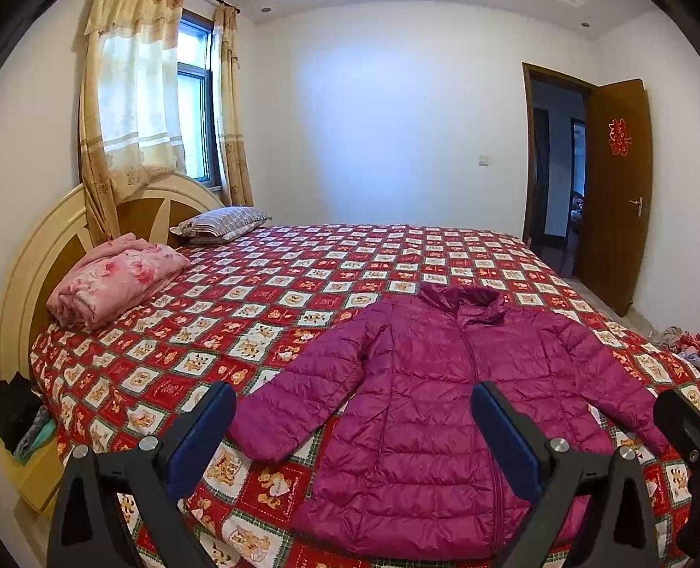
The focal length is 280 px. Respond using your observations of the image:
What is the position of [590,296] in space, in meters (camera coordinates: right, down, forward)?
(2.273, 0.077, 1.971)

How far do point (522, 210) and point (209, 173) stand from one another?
269.8 cm

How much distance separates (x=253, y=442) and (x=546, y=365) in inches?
19.93

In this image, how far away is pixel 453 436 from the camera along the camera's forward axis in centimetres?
32.5

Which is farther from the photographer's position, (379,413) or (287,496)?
(379,413)

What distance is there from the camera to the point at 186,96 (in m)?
1.545

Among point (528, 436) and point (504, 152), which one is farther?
point (504, 152)

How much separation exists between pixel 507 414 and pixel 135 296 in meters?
1.065

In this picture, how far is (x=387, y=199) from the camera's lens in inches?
94.35

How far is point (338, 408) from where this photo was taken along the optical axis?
416 millimetres

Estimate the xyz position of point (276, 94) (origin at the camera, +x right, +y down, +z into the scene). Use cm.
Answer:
(-66.8, -175.8, 212.2)

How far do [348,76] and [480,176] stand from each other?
1.447 m

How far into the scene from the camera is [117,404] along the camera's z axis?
0.369 m

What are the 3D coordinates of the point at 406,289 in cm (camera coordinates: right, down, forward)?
(15.9, 1.4, 79.7)

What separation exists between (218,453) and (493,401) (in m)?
0.397

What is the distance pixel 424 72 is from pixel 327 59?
860 mm

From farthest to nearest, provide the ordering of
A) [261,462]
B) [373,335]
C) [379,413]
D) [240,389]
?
[373,335], [240,389], [379,413], [261,462]

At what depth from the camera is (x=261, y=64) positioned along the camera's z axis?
6.572ft

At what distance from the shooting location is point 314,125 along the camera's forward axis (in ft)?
7.281

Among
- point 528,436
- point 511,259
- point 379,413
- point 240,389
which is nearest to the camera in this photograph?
point 528,436

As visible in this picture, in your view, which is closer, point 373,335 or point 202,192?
point 373,335

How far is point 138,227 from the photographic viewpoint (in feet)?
3.899

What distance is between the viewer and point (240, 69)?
178.9 cm
